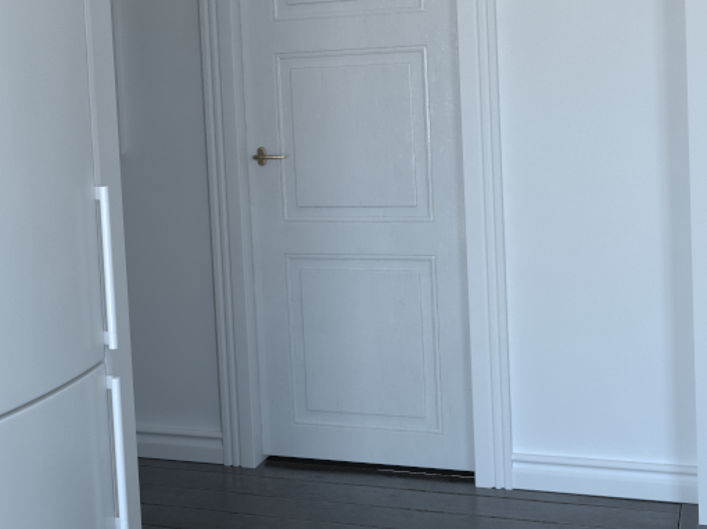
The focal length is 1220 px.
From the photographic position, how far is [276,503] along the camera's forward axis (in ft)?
13.6

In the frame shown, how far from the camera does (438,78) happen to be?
13.5ft

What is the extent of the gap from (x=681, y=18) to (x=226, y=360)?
6.37 feet

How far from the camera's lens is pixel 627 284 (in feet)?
13.2

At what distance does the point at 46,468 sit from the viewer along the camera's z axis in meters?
2.45

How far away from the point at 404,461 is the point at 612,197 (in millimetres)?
1189

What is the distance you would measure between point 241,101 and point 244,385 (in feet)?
3.36

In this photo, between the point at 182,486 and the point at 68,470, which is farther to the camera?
the point at 182,486

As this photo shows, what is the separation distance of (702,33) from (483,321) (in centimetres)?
116

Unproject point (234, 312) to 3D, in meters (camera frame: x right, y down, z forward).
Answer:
(-0.43, 0.17, 4.41)

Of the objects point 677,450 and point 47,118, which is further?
point 677,450

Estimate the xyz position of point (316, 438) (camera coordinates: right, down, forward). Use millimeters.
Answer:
(-137, 623, 4486)

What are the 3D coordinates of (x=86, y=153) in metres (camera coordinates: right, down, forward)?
(-0.58, -0.24, 2.61)

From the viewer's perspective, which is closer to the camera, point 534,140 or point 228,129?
point 534,140

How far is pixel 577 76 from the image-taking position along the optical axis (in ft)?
12.9

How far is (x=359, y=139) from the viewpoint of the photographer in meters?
4.24

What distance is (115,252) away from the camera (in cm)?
291

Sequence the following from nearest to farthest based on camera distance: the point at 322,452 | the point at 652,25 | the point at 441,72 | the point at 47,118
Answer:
the point at 47,118
the point at 652,25
the point at 441,72
the point at 322,452

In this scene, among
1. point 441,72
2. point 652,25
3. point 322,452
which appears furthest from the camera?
point 322,452

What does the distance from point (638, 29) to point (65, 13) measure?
6.69 ft

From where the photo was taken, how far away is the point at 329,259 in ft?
14.3

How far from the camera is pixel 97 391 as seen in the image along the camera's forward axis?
2.67 m

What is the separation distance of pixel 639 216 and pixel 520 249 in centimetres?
39
